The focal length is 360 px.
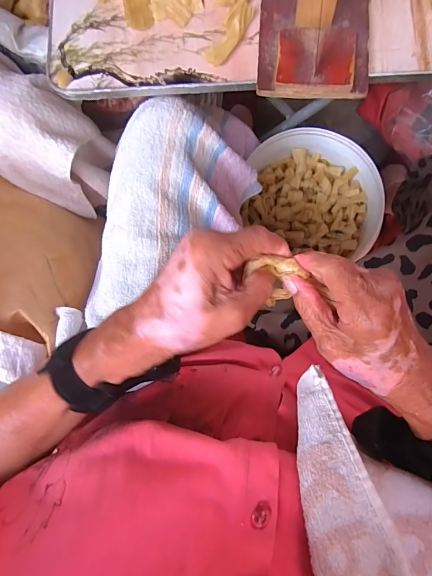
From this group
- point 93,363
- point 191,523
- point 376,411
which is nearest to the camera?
point 191,523

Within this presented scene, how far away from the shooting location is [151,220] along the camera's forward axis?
420 millimetres

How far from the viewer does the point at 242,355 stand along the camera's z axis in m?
0.348

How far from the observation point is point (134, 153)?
1.445 ft

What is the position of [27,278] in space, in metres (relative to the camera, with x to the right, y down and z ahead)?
(-0.211, -0.011, 0.429)

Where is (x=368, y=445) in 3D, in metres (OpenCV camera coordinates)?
(0.118, 0.122, 0.271)

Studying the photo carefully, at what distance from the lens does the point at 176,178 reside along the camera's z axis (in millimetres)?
436

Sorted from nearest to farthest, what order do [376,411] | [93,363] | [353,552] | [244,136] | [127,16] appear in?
[353,552], [93,363], [376,411], [127,16], [244,136]

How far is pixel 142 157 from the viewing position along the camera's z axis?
0.435 meters

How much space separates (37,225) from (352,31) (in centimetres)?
44.7

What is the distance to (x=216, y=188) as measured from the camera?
0.483 m

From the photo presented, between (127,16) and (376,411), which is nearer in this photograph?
(376,411)

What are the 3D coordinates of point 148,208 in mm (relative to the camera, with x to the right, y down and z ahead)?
(-76, -92, 422)

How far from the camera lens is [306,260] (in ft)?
0.793

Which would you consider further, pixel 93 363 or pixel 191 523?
pixel 93 363

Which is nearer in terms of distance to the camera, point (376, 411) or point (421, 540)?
point (421, 540)

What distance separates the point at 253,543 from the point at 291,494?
35 mm

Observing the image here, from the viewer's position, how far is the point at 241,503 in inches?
8.79

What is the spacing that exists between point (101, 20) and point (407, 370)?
500 mm

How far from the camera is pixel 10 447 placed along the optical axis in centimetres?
27.2

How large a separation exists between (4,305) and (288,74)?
380 mm

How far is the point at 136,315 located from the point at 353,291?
0.139 metres

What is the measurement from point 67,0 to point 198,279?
1.456ft
